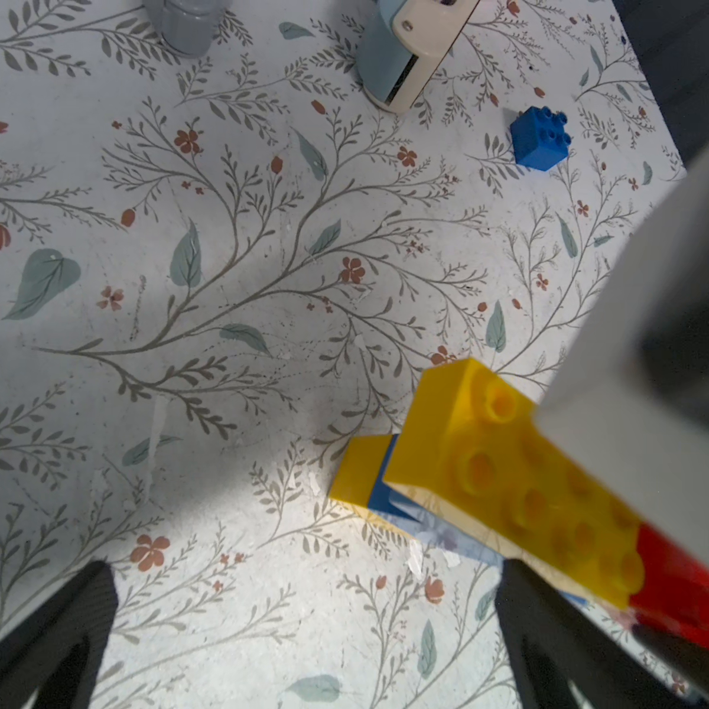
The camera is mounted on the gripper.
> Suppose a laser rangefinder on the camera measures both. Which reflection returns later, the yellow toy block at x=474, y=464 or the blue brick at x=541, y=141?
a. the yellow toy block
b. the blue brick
b. the blue brick
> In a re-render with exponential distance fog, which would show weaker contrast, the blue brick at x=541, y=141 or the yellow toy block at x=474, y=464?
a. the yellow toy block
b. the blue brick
b. the blue brick
